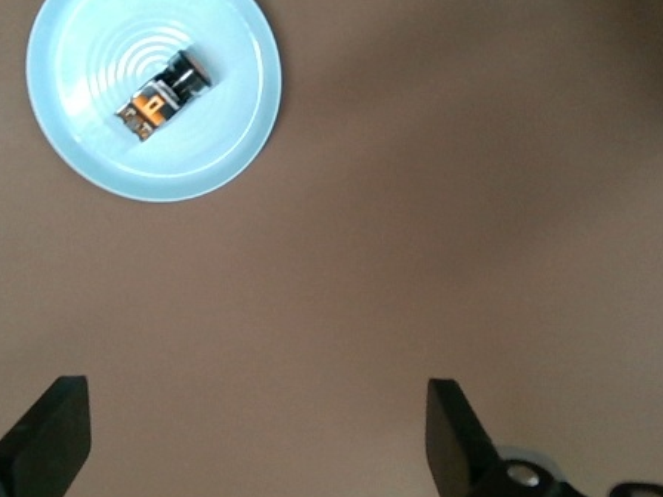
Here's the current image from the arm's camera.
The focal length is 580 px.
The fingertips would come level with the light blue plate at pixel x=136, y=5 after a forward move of 26.7 centimeters.
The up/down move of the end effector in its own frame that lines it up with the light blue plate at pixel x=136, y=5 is 17.6 centimeters up.
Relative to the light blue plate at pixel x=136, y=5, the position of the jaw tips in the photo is lower.
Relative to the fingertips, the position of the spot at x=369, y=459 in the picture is lower.
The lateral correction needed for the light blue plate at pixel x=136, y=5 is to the left.
